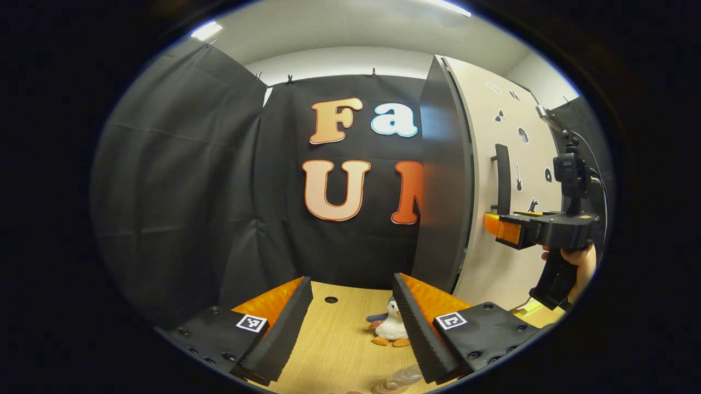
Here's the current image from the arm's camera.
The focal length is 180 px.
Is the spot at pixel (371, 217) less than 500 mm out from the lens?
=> no
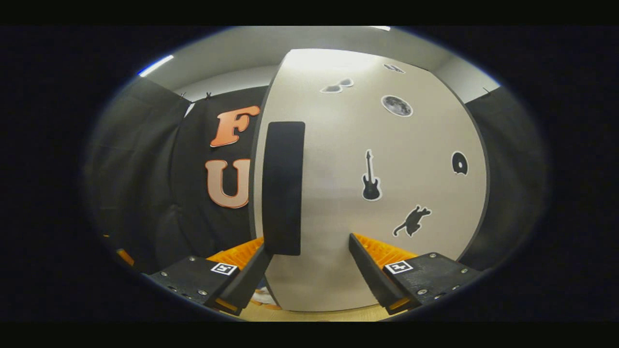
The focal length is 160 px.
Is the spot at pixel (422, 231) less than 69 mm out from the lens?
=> no
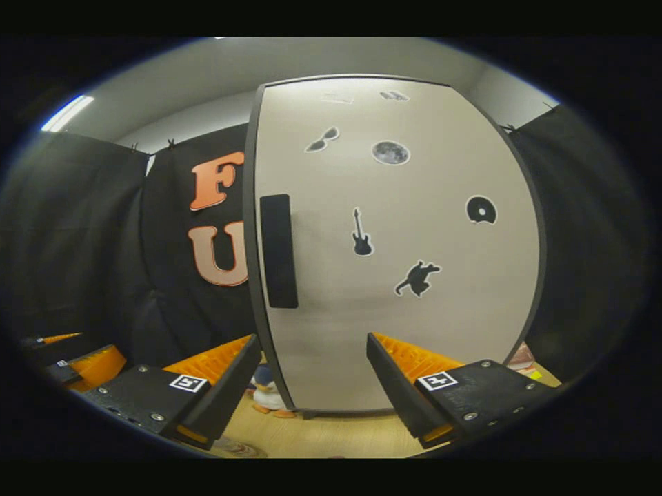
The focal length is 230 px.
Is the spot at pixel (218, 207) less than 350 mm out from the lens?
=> no
